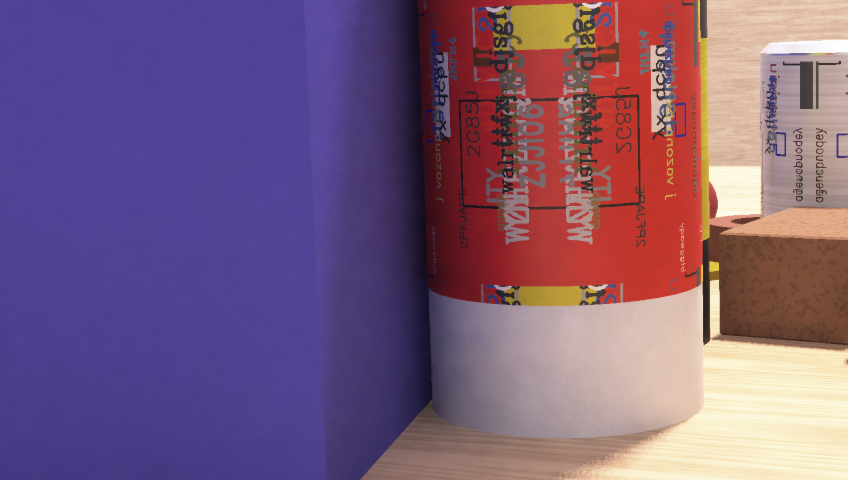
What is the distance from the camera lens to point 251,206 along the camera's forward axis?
372 mm

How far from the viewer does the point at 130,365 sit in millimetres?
386

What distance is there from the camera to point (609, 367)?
440 mm

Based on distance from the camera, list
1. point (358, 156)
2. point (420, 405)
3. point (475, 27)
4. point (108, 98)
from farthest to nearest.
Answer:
point (420, 405), point (475, 27), point (358, 156), point (108, 98)

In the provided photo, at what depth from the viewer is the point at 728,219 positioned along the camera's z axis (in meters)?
0.771

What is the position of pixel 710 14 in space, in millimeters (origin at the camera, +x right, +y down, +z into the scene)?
(669, -527, 3477)

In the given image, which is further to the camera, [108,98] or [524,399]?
[524,399]

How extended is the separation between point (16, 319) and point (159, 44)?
0.273 ft

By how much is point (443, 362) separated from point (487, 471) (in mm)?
60

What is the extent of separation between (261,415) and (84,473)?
5.3cm

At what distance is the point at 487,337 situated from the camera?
0.447 metres

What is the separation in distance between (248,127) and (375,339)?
0.085 m

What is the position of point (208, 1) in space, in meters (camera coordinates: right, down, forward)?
(-0.053, -0.059, 0.367)

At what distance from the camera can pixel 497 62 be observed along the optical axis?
43.2cm

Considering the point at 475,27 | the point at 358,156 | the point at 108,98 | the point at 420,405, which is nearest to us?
the point at 108,98

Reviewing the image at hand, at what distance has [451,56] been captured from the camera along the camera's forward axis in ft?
1.454

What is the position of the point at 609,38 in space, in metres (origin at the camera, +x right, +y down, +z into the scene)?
(0.053, -0.058, 0.427)

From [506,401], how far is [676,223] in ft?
0.242

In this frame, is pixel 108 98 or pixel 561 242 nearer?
pixel 108 98

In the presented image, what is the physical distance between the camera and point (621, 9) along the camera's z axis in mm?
427

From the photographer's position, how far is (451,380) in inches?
18.19

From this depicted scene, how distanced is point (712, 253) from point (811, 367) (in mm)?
237
